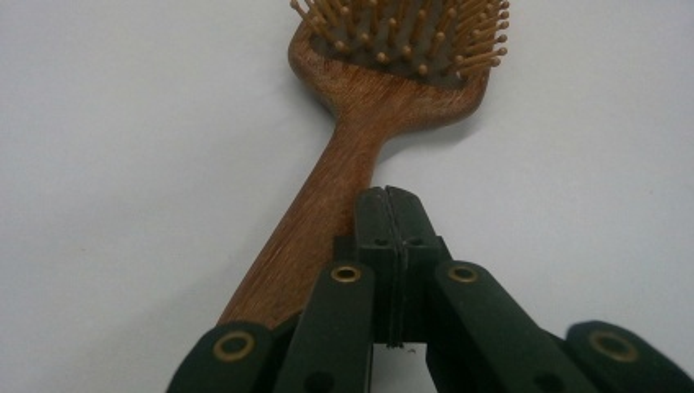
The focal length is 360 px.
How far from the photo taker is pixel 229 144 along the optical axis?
13.5cm

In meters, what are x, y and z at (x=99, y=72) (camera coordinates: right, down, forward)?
(-0.105, -0.053, 0.149)

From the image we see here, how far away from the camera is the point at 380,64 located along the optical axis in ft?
0.414

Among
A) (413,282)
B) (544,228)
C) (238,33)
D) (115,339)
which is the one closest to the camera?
(413,282)

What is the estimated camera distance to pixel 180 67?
0.507 feet

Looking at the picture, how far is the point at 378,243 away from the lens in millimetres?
78

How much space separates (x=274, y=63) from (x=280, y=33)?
0.022 metres

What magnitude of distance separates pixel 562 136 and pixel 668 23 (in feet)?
0.422

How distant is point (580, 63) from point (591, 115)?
37 mm

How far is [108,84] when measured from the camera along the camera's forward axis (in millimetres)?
147

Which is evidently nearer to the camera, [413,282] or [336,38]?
[413,282]

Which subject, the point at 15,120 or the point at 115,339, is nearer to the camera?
the point at 115,339

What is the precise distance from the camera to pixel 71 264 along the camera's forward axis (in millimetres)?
108

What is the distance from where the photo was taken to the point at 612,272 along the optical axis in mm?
121

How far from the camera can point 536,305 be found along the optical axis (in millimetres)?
113

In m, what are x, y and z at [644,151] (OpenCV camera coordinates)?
(0.127, -0.019, 0.151)

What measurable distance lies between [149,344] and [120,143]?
76 millimetres
